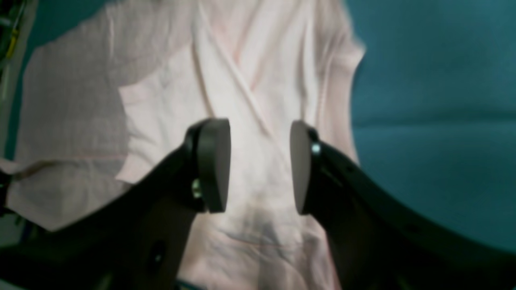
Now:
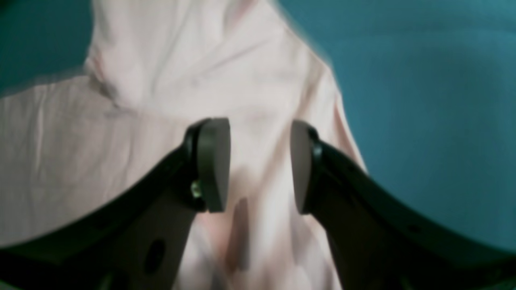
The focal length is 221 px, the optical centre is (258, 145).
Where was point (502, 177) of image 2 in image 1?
out of view
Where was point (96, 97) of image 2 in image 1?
out of view
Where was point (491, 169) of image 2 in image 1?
out of view
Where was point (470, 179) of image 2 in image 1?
out of view
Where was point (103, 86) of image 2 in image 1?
out of view
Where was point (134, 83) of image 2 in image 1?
out of view
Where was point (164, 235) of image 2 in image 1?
on the gripper
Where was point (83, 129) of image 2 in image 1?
[139, 23]
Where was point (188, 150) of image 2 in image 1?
on the gripper
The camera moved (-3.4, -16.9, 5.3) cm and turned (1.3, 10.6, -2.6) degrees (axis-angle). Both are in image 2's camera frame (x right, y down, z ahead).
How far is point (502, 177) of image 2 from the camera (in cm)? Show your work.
Same point in image 1: out of view, so can't triangulate
Depth by eye ≈ 14.0 cm
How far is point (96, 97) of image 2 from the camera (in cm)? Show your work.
Same point in image 1: out of view, so can't triangulate
Depth by eye ≈ 25.1 cm
